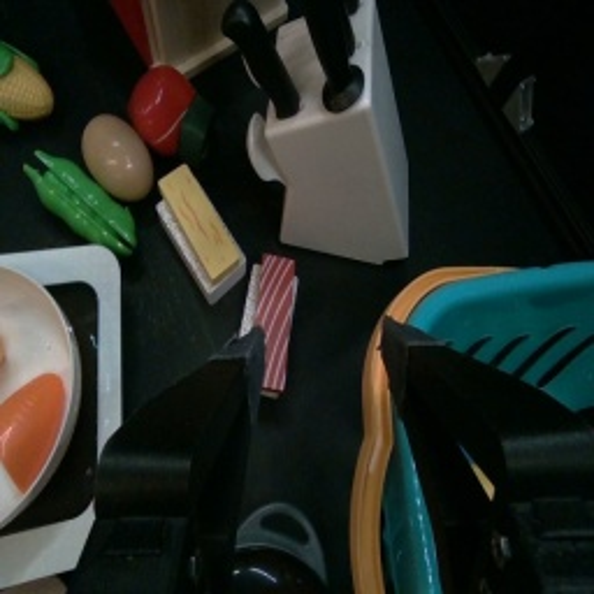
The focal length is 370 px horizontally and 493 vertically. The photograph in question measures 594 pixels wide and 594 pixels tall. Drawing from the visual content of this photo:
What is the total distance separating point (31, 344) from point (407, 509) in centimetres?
24.6

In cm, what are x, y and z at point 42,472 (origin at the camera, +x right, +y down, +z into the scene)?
(-13.9, 7.2, 19.7)

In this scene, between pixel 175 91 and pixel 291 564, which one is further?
pixel 175 91

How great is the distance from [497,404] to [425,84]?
1.306 feet

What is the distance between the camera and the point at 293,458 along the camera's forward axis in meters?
0.276

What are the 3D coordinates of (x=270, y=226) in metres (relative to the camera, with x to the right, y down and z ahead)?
(-0.026, -0.047, 0.330)

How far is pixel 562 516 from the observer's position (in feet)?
0.229

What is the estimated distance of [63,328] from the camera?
8.82 inches

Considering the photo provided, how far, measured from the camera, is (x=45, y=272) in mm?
255

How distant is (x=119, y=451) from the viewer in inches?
2.97

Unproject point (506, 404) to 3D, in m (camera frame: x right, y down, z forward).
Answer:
(0.047, 0.019, 0.082)

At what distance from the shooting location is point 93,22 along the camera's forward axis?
14.41 inches

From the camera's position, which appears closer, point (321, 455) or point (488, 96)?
point (321, 455)

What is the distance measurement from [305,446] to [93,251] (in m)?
0.191

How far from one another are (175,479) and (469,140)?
41.9cm

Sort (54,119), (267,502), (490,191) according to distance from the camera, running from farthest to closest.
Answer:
1. (490,191)
2. (54,119)
3. (267,502)

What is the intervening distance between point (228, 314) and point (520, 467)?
0.825 ft

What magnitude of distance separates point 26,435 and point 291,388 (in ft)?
0.562

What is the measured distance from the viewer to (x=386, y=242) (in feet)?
1.029

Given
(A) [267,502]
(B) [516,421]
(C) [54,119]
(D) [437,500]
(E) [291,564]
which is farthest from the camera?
(C) [54,119]

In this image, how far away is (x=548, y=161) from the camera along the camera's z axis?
37.7cm

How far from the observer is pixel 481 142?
1.311 ft

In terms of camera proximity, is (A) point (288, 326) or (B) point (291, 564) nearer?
(B) point (291, 564)
